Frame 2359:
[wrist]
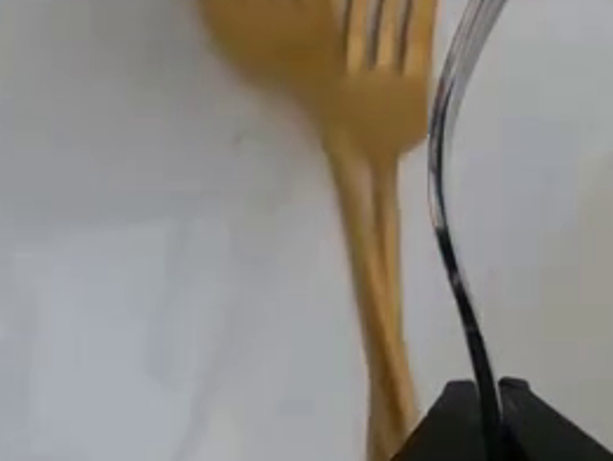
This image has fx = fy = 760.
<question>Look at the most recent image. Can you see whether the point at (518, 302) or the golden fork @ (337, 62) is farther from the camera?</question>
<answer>The point at (518, 302)</answer>
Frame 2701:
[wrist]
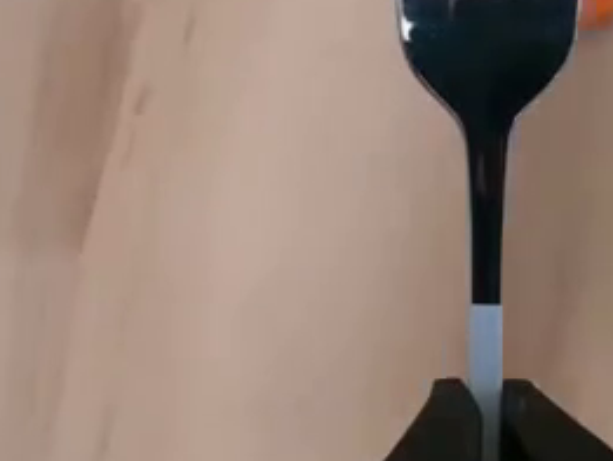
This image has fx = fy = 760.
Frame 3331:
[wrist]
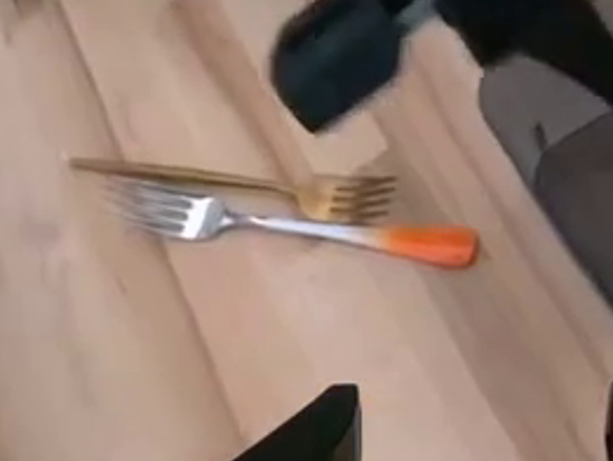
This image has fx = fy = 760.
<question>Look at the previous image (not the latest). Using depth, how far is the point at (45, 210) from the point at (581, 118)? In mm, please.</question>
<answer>156 mm</answer>
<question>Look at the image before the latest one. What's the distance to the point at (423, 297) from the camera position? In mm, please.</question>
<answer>213 mm</answer>
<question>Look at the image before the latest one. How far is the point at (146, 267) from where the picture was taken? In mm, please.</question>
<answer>226 mm</answer>
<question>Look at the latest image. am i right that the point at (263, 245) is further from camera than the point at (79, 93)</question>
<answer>No</answer>
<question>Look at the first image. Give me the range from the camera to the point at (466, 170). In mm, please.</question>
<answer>167 mm</answer>
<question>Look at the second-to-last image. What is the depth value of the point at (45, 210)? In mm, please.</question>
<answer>232 mm</answer>
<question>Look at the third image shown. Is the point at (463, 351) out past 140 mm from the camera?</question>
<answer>Yes</answer>
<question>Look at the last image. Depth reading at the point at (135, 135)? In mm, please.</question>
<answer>471 mm</answer>
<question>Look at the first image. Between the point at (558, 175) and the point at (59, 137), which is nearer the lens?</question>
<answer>The point at (59, 137)</answer>
